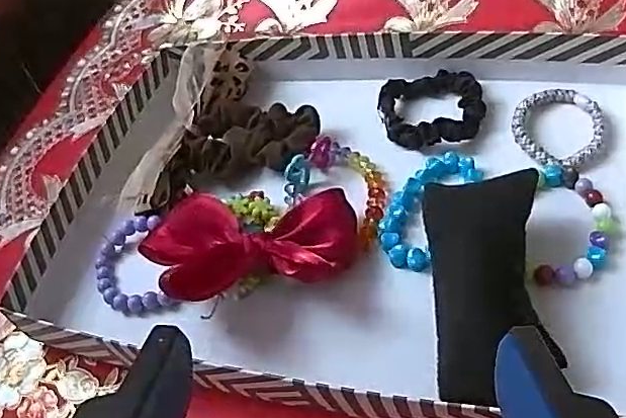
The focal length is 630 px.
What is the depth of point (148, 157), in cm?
36.4
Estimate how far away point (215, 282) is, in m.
0.278
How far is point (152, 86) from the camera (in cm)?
42.2
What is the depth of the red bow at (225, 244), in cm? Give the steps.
True span ≈ 11.2 cm
Opposite edges: (138, 249), (357, 239)
Apparent span = √((357 - 138)² + (249 - 239)²) = 219 px
Depth = focal length × true span / apparent span = 630 × 11.2 / 219 = 32.2 cm
